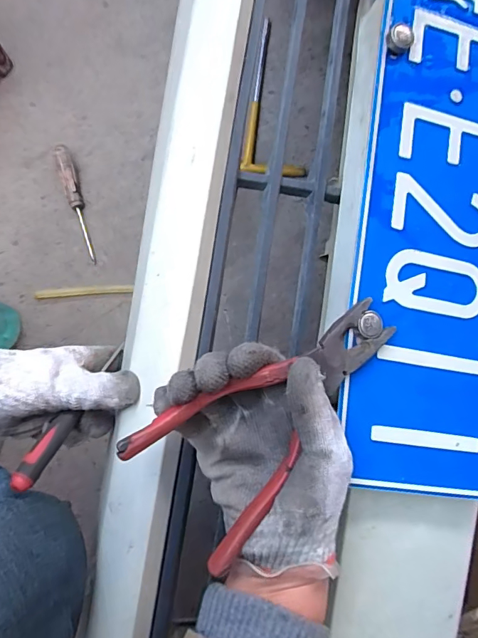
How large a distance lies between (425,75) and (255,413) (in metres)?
0.29

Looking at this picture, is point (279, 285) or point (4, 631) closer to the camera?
point (4, 631)

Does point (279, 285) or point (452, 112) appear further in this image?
point (279, 285)

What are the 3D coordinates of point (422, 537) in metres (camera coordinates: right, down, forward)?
(0.135, 0.160, 0.331)

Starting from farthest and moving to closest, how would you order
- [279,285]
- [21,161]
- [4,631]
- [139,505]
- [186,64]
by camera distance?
[21,161], [279,285], [186,64], [139,505], [4,631]

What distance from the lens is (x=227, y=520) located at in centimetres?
29.1

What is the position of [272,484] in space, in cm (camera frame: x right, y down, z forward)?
(2.1, 10.3, 27.9)

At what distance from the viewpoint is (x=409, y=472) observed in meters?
0.31

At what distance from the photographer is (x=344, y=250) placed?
355 mm

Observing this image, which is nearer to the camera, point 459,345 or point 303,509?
point 303,509

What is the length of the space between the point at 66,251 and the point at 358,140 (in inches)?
20.45

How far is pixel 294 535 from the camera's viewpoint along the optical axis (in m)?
0.26

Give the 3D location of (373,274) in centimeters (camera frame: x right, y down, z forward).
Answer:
(9.8, -3.3, 32.3)

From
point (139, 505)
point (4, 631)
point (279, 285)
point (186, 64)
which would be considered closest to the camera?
point (4, 631)

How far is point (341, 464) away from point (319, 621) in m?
0.09

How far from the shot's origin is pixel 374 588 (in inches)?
13.05

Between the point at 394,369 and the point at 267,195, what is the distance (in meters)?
0.17

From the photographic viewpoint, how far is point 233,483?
0.964 ft

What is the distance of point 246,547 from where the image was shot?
274 millimetres

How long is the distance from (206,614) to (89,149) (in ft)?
2.34

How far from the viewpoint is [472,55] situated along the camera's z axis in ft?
1.18

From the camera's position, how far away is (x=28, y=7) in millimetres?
820

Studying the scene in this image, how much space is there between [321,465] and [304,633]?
9.2 centimetres
